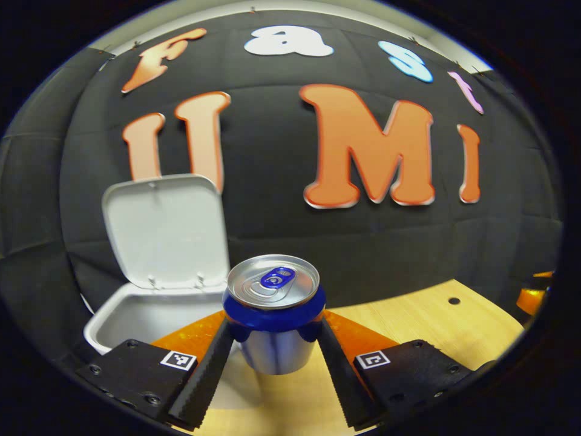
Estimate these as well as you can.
How much distance separates the camera from the garbage bin at column 140, row 318? Answer in a sentence.
Answer:
It's about 25.2 cm away.
For the log: distance between the garbage bin at column 140, row 318 and the point at column 160, row 249? Tell me briefly.
Answer:
roughly 18.6 cm
So how far is the point at column 327, row 238 from the point at column 422, row 247? Tell me briefly.
Answer:
About 31.3 cm.
Which is farther out, the point at column 370, row 283 or the point at column 317, row 236? Answer in a sentence.
Answer:
The point at column 370, row 283, it's more distant.
